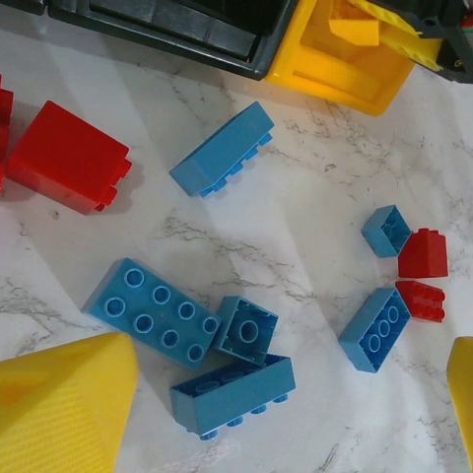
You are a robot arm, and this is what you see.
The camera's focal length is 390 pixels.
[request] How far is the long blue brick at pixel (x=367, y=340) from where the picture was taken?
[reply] Approximately 287 mm.
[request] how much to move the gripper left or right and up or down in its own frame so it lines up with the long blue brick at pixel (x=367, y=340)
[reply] Move 55 mm to the right and 137 mm down.
